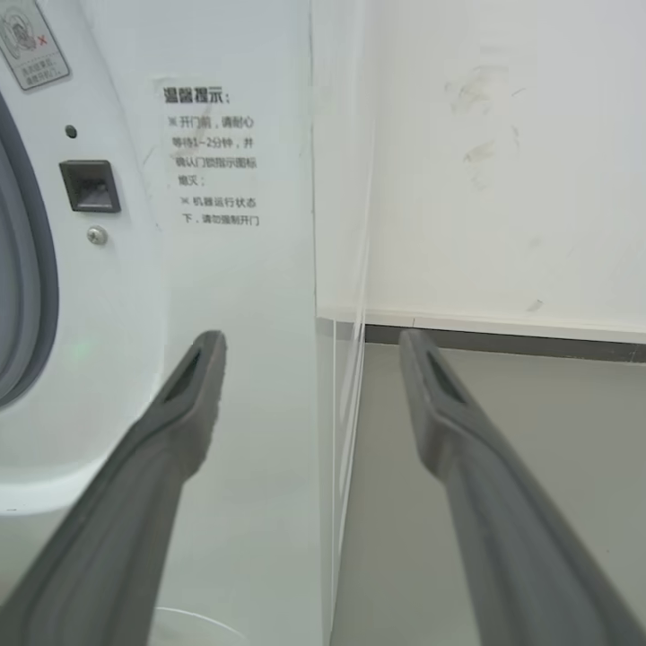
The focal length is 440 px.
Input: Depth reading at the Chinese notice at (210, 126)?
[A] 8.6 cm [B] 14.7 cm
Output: B
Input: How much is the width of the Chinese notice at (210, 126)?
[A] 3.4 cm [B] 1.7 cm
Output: A
